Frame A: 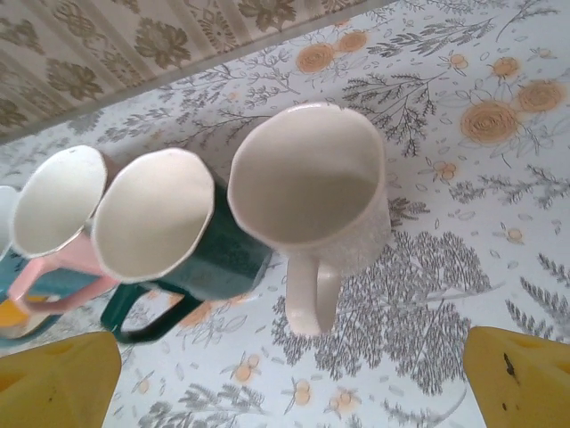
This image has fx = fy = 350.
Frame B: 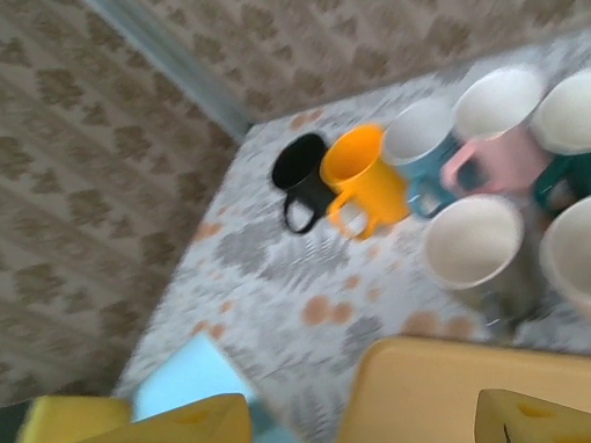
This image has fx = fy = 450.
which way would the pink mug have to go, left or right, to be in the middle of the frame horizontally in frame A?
right
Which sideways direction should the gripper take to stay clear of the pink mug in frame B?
left
